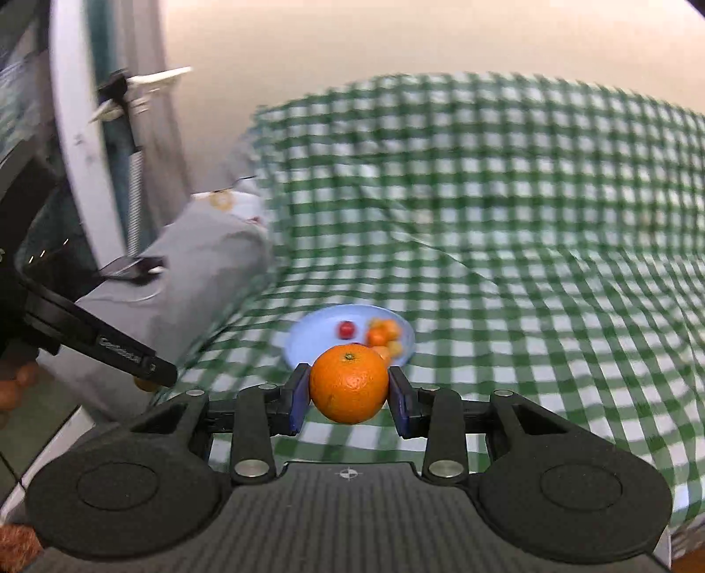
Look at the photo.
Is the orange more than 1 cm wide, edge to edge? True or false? True.
